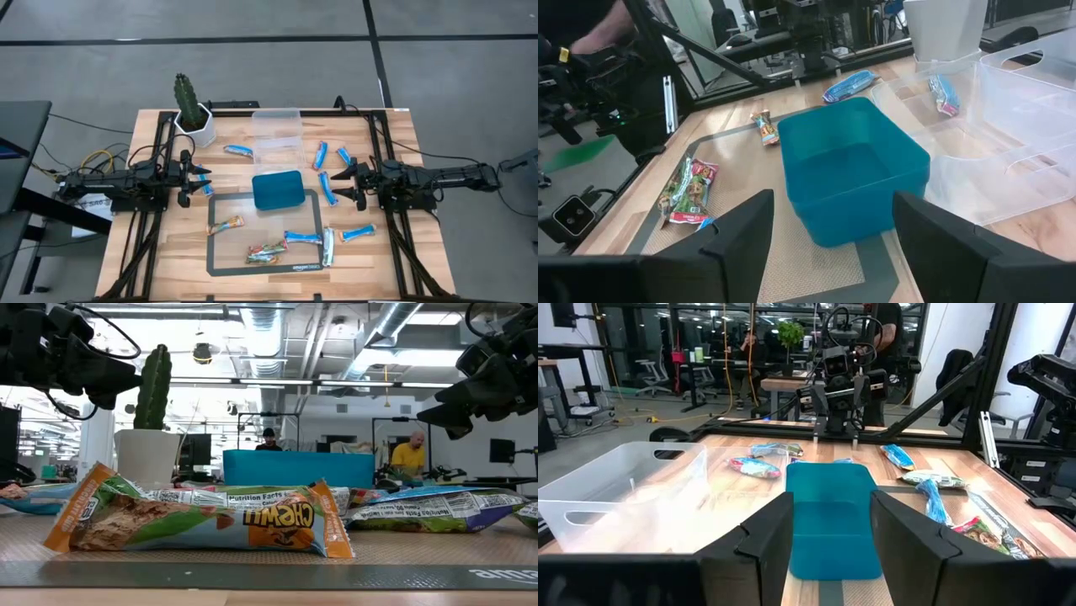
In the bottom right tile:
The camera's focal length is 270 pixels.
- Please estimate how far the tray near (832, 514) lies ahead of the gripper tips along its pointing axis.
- Approximately 0.278 meters
